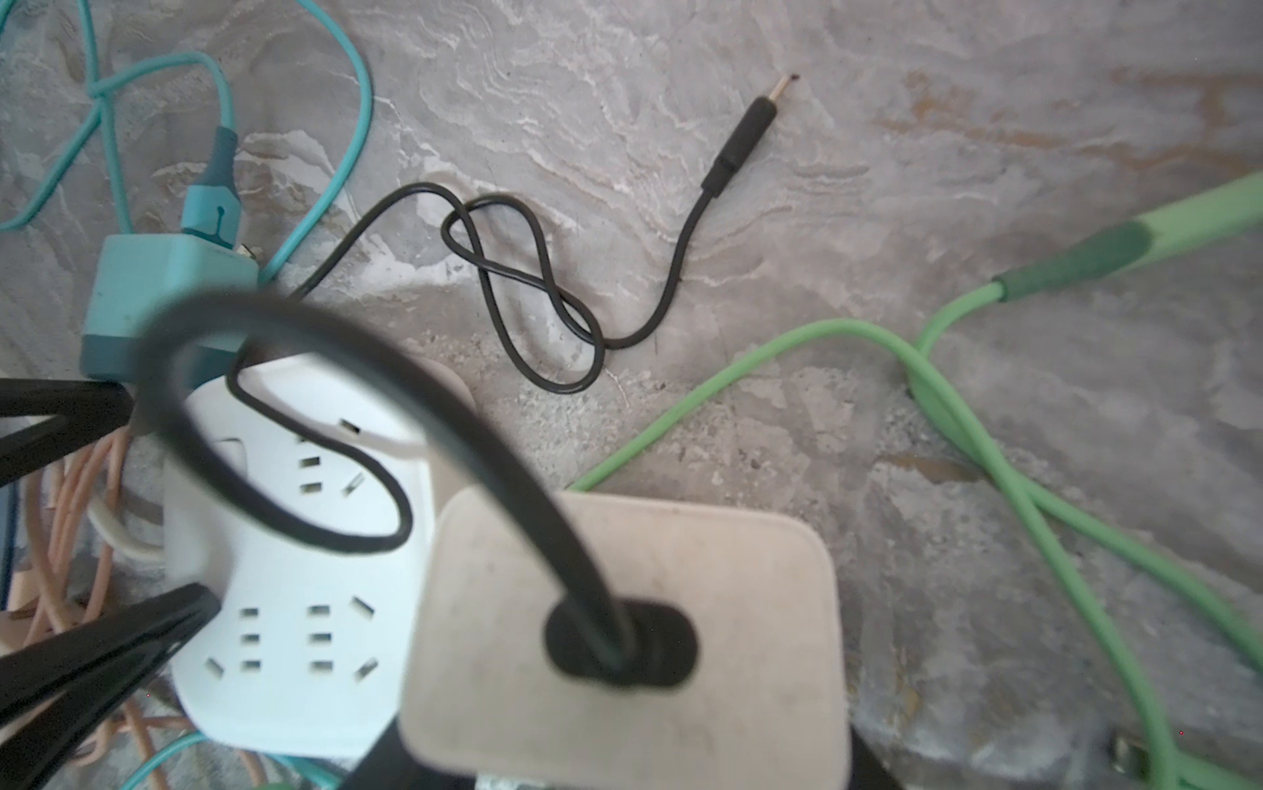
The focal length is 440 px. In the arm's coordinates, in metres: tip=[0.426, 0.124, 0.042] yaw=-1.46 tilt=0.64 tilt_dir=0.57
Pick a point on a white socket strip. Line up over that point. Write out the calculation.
White socket strip: pixel (291, 670)
Spot straight below the gripper: (628, 593)
Error right in the image ≈ -0.081 m
Error up in the image ≈ -0.016 m
Image right, in the arm's axes = (cos(yaw), sin(yaw)) = (cos(-1.46), sin(-1.46)) = (0.111, -0.994)
Image up, in the arm's axes = (-sin(yaw), cos(yaw)) = (0.994, 0.111)
Move = error right · image right + error up · image up = -0.081 · (0.111, -0.994) + (-0.016) · (0.994, 0.111) = (-0.025, 0.079) m
Goal = tip + move = (0.426, 0.124) + (-0.025, 0.079) = (0.401, 0.203) m
Distance to move = √((-0.025)² + 0.079²) = 0.083 m
Already lined up (within 0.02 m)? 0.083 ≥ 0.02, so no
